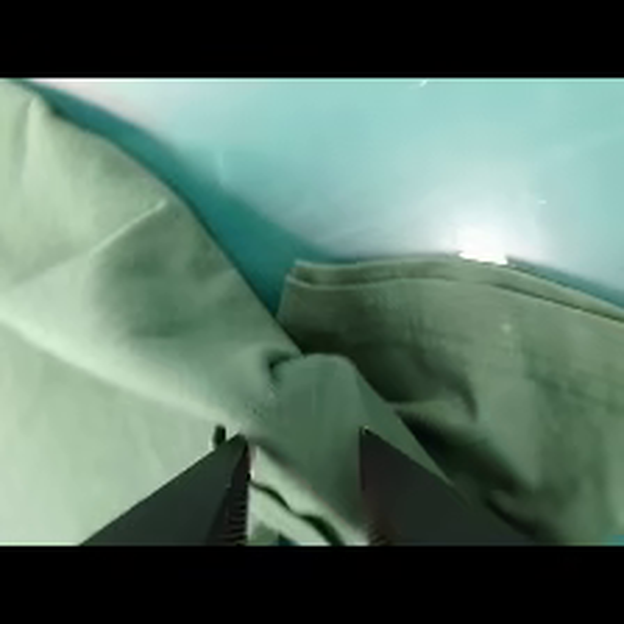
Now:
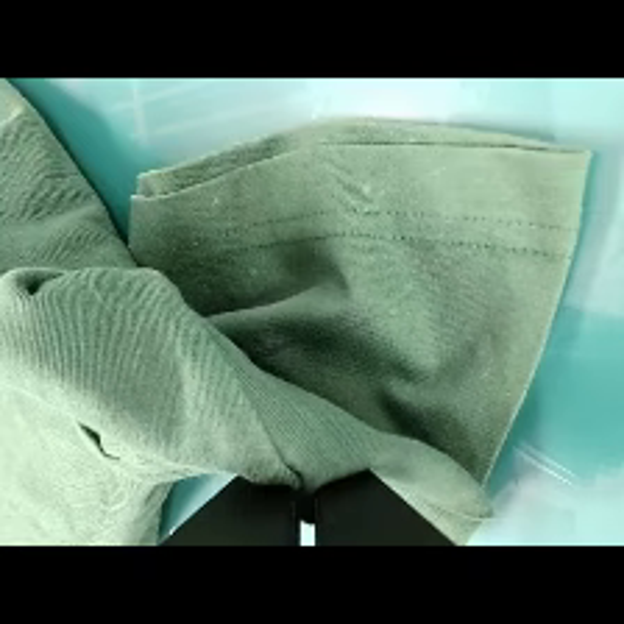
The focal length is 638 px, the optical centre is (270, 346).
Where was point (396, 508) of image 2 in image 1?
on the gripper
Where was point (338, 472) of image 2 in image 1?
moved
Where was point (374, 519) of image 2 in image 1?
on the gripper
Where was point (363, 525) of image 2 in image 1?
on the gripper
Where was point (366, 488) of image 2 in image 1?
on the gripper
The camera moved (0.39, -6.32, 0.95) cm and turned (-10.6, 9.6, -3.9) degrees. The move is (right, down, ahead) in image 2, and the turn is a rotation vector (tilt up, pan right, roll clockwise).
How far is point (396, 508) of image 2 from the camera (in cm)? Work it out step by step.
In image 1: it moves with the camera, so can't triangulate
Estimated depth ≈ 11.7 cm
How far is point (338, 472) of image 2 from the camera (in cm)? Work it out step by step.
In image 1: it moved, so can't triangulate
Estimated depth ≈ 13.1 cm
